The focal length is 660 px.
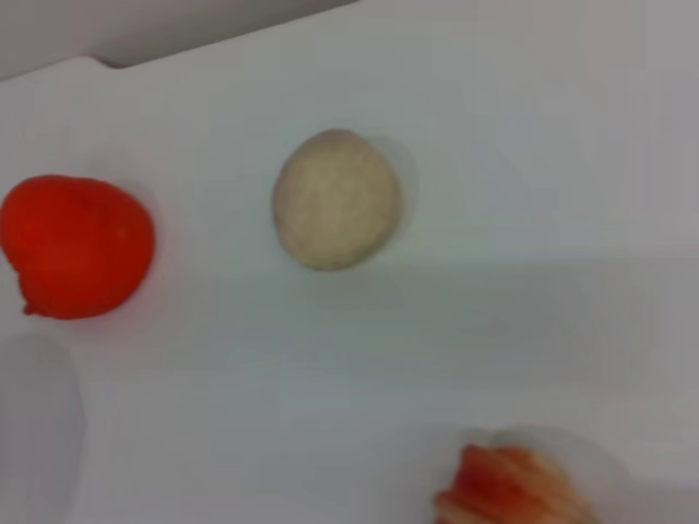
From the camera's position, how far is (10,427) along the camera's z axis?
376 millimetres

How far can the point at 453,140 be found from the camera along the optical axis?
0.297 meters

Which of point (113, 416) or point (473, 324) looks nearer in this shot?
point (473, 324)

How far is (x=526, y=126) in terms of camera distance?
28.2 cm

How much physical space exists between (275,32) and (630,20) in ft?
0.639

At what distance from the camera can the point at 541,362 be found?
0.244m

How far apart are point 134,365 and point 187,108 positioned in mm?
154

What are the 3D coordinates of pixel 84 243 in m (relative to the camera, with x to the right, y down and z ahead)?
(-0.135, -0.010, 0.330)

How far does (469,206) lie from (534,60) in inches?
2.83

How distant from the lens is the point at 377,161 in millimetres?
278

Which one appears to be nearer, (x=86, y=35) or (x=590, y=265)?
(x=590, y=265)

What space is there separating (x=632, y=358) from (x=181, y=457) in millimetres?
202

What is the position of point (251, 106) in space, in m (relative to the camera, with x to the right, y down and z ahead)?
(-0.059, -0.088, 0.369)

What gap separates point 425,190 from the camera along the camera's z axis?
11.62 inches

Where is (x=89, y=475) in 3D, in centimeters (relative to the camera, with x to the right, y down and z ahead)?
(-13.4, 10.6, 33.4)

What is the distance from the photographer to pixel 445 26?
0.322 meters

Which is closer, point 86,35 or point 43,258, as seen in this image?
point 43,258

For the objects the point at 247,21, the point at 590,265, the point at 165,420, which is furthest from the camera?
the point at 247,21

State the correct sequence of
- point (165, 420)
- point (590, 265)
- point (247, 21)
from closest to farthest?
point (590, 265)
point (165, 420)
point (247, 21)

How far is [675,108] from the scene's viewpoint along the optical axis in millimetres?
253

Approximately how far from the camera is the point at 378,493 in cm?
25.6

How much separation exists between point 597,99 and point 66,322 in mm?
305

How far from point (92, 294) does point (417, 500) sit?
0.634ft
